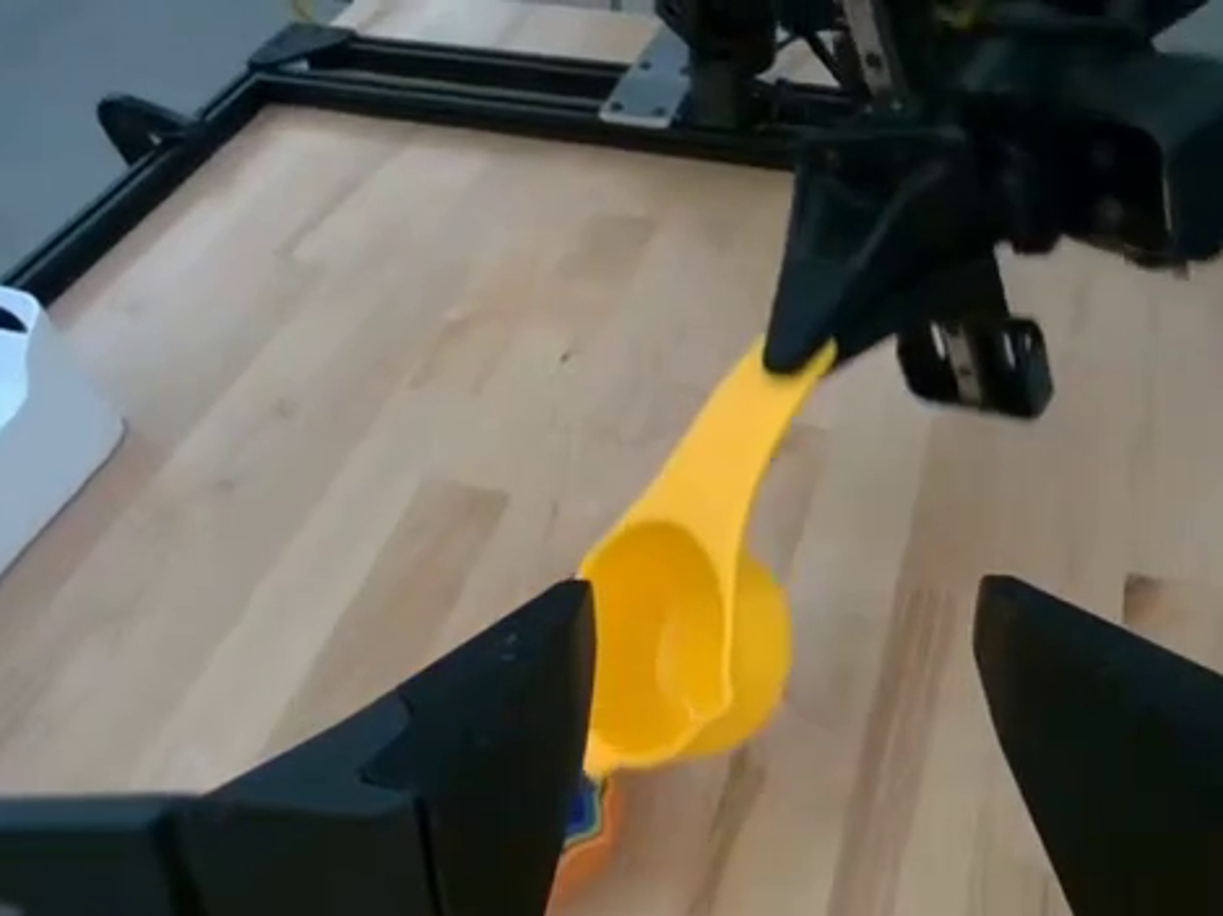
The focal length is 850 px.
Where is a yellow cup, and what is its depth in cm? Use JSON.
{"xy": [688, 597], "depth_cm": 24.8}
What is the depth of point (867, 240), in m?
0.242
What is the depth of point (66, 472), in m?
0.417
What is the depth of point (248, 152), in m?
0.604
